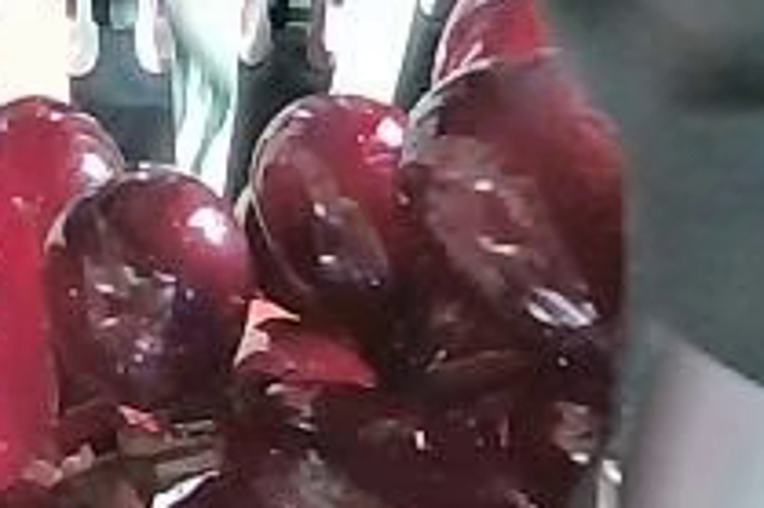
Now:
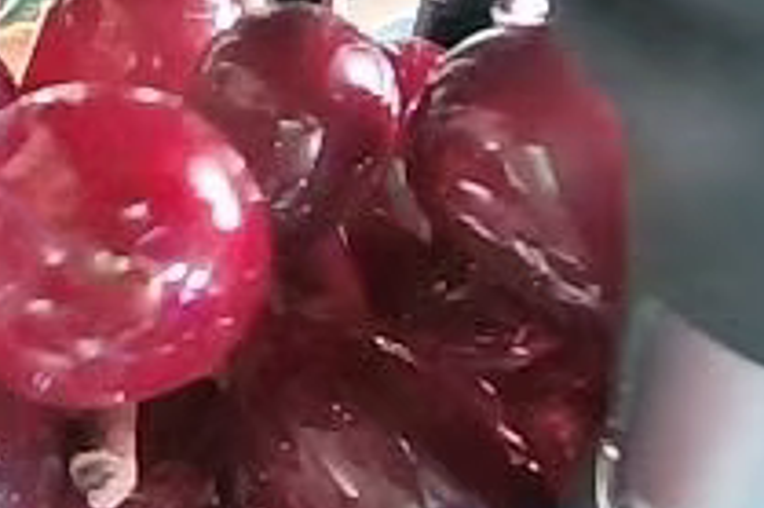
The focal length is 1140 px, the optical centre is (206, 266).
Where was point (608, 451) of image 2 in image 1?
on the gripper
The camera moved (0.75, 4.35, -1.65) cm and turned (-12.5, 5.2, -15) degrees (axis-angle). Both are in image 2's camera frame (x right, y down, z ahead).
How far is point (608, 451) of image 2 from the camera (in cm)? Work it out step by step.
Match in image 1: it moves with the camera, so can't triangulate
Estimated depth ≈ 8.7 cm
